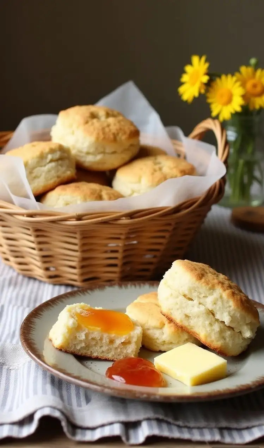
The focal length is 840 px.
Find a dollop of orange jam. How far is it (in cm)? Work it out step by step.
Position in the image: (136, 372)
Opposite edges: (108, 367), (164, 379)
Size in the image = sqrt((164 - 108)^2 + (379 - 367)^2) = 57 px
Real size: about 3.4 cm
Distance = focal length * real size / size in the image = 840 * 3.4 / 57 = 50.1 cm
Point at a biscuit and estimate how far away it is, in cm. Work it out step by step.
Position in the image: (208, 306)
Opposite edges: (165, 273), (251, 340)
Size in the image = sqrt((251 - 165)^2 + (340 - 273)^2) = 109 px
Real size: about 6.9 cm
Distance = focal length * real size / size in the image = 840 * 6.9 / 109 = 53.2 cm
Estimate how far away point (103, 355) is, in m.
0.530
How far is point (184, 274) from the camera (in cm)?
53.6
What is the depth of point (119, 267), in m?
0.661
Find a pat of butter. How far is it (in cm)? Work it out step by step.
Position in the image: (191, 364)
Opposite edges: (154, 360), (226, 369)
Size in the image = sqrt((226 - 154)^2 + (369 - 360)^2) = 73 px
Real size: about 4.4 cm
Distance = focal length * real size / size in the image = 840 * 4.4 / 73 = 50.6 cm
